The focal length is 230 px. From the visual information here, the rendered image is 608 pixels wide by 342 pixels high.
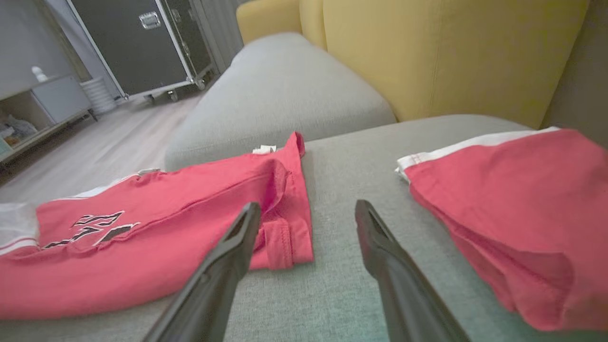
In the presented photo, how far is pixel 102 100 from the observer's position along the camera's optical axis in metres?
2.56

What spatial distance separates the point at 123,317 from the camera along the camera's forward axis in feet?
0.53

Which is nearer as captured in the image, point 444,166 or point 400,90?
point 444,166

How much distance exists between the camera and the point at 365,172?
257 millimetres

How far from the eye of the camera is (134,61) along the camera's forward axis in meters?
2.08

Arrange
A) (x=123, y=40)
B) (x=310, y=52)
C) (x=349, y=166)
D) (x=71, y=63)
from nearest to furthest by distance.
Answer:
1. (x=349, y=166)
2. (x=310, y=52)
3. (x=123, y=40)
4. (x=71, y=63)

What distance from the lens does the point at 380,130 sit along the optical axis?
36.1 cm

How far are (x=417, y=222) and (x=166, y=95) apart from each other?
3.17 m

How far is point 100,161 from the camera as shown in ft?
4.85

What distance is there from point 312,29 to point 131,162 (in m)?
1.41

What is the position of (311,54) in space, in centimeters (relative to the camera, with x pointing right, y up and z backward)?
(2.9, 58.7, -101.0)

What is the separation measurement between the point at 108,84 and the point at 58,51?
0.59 meters

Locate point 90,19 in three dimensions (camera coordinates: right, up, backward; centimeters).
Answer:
(-180.0, 143.1, -184.5)

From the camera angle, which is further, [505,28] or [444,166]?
[505,28]

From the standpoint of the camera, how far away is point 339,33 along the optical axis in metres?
0.97

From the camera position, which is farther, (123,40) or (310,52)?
(123,40)

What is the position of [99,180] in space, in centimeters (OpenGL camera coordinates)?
(-113.1, 5.0, -125.4)

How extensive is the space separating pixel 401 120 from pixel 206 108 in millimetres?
512

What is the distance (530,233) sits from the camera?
11.8cm

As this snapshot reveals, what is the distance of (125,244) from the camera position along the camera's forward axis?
20.4 cm

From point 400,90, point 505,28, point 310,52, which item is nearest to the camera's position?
point 505,28

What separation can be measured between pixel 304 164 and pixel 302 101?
30.5cm

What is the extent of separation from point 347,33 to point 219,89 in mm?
510
